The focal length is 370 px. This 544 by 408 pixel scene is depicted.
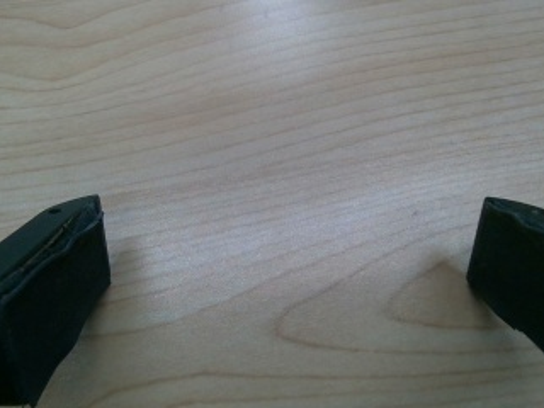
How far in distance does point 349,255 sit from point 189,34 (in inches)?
3.76

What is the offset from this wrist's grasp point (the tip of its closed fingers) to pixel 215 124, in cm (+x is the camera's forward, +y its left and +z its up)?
(0.3, 2.1, 2.7)

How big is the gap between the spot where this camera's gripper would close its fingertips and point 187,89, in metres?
0.052

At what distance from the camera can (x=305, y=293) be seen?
9.5 centimetres

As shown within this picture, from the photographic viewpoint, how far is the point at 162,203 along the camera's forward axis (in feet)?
0.339

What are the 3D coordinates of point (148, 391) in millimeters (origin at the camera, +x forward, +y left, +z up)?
(83, 29, -44)

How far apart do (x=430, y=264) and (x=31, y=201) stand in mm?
113

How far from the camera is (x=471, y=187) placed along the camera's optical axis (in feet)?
0.360

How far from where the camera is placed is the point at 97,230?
7.6 cm

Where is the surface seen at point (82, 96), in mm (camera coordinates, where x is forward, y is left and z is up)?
(118, 63, 36)

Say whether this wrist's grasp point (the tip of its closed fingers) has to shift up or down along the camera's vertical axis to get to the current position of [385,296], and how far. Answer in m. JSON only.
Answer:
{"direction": "down", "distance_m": 0.022}

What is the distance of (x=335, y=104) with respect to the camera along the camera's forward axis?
121 mm

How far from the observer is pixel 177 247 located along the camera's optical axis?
0.322 ft

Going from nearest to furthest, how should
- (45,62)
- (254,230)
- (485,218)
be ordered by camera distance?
(485,218)
(254,230)
(45,62)

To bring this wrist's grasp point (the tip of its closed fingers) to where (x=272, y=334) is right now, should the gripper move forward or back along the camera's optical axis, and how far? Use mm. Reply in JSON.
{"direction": "back", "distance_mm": 22}

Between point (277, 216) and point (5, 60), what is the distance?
0.111 meters

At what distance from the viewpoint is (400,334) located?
92 millimetres

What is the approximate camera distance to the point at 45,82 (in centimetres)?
12.0

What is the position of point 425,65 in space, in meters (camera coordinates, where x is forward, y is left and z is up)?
(0.129, -0.052, 0.047)

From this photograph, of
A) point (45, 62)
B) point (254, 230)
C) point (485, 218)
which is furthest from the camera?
point (45, 62)

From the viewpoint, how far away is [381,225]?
0.340ft

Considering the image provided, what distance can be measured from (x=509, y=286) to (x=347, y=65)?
8.5 centimetres

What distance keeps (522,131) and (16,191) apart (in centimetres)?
15.5

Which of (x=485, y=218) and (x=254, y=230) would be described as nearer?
(x=485, y=218)

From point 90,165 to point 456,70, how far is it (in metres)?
0.123

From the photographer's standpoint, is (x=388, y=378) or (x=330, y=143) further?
(x=330, y=143)

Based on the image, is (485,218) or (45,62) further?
(45,62)
